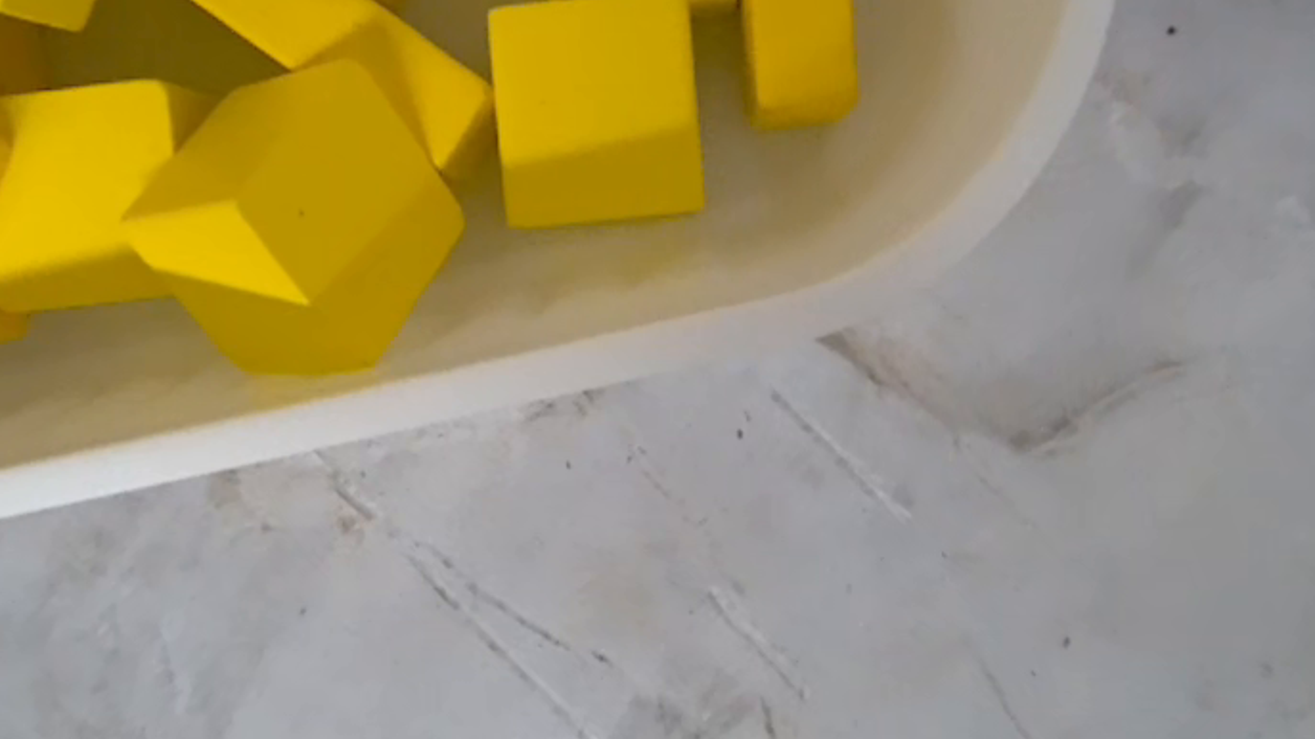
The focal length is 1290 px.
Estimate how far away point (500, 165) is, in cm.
20.2
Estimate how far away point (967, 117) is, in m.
0.17
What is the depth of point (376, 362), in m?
0.18
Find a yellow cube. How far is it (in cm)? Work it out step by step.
Location: (297, 221)
Edges: (196, 320), (410, 137)
Size in the image = √((410 − 196)² + (320 − 137)²) = 282 px
Actual size ≈ 3.9 cm
Depth = focal length × actual size ÷ size in the image = 1290 × 3.9 ÷ 282 = 17.8 cm
